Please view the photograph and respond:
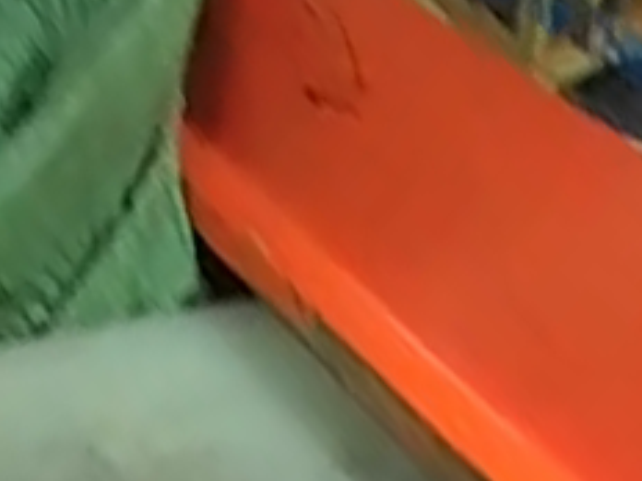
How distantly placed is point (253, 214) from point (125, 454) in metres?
0.140

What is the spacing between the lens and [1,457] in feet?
2.219

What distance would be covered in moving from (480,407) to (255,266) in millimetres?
166

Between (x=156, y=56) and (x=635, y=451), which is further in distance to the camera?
(x=156, y=56)

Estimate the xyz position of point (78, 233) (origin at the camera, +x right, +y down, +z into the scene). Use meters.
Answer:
(-0.109, -0.003, 0.746)

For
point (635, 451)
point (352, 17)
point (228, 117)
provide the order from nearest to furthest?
point (635, 451) < point (352, 17) < point (228, 117)

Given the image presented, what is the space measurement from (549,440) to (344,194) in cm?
16.5

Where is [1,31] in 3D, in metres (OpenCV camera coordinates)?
(-0.156, -0.102, 0.803)

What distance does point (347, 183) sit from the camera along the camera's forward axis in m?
0.710

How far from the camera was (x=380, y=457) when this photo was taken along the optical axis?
0.664 m

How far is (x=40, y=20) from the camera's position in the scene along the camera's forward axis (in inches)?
32.21

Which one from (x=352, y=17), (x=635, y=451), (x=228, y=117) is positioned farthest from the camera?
(x=228, y=117)

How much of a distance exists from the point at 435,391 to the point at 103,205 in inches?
7.64

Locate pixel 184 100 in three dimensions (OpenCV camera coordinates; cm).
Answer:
(-6.4, -6.5, 77.0)

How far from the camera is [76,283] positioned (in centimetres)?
76.5

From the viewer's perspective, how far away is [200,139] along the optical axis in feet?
2.555

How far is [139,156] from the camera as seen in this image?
74.5cm

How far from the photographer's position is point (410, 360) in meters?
0.656

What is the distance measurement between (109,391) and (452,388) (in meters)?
0.161

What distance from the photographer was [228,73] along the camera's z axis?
773 millimetres

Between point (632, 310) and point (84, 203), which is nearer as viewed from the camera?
point (632, 310)

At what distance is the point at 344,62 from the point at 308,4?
0.100ft

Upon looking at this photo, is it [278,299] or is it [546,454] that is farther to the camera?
[278,299]
